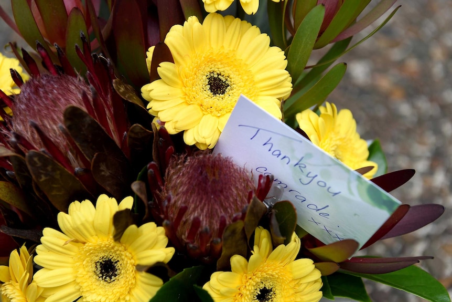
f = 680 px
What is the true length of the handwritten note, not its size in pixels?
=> It's about 10.2 cm long.
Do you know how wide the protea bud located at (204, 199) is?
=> roughly 5.9 cm
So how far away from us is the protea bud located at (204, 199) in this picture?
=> 38.9 cm, roughly.
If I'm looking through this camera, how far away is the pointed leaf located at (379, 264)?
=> Looks like 40.8 cm.
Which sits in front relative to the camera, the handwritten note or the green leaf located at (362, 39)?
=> The handwritten note is closer to the camera.
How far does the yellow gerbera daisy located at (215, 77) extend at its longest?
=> I'd put the yellow gerbera daisy located at (215, 77) at 8.7 cm.
